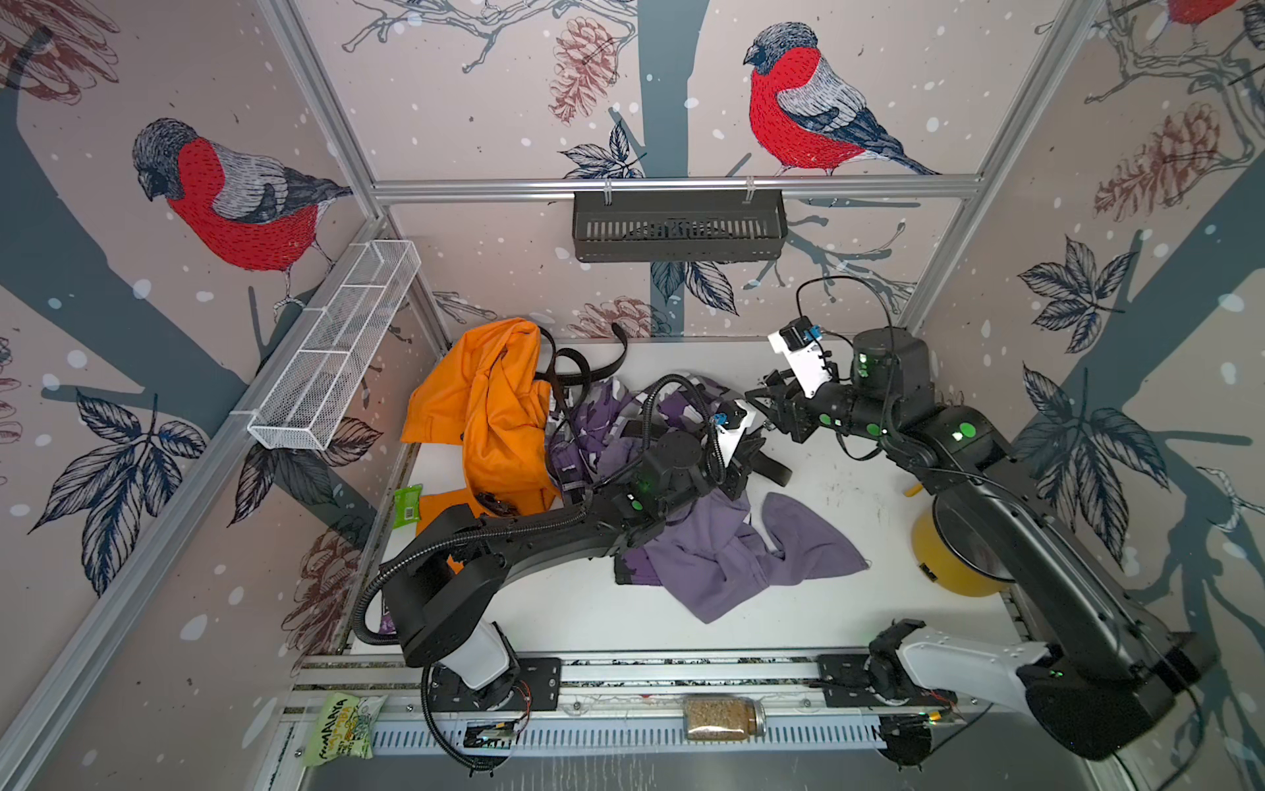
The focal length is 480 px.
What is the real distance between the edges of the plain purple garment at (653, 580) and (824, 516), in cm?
34.9
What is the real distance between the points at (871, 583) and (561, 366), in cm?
80.5
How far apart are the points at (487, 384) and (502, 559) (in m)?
0.581
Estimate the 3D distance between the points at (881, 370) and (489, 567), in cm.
43.0
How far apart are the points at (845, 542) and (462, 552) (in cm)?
69.8
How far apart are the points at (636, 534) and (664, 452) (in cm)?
10.8
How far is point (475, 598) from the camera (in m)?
0.423
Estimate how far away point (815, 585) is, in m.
0.854
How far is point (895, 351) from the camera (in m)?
0.471
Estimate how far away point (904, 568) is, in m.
0.862
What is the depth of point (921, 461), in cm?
45.9
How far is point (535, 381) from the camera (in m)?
1.041
